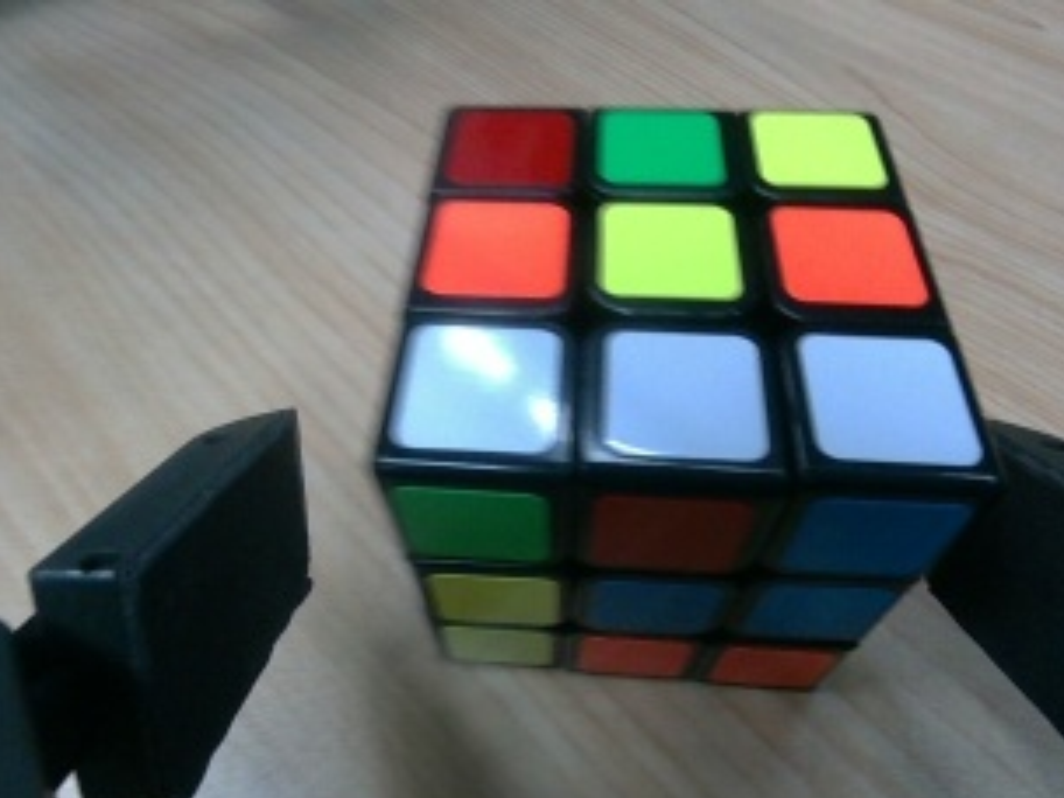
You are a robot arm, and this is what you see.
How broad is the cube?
5.3 cm

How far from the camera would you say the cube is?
6.9 cm

